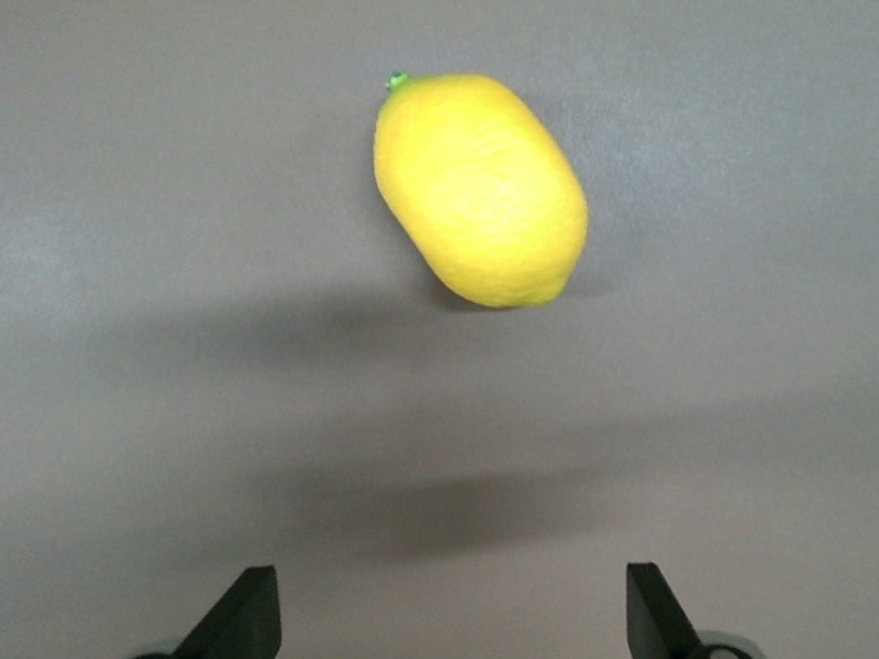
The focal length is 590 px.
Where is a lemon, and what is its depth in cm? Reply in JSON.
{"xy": [483, 193], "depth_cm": 17.6}
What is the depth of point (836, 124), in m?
0.23
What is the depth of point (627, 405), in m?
0.25
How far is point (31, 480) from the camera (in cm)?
25.1
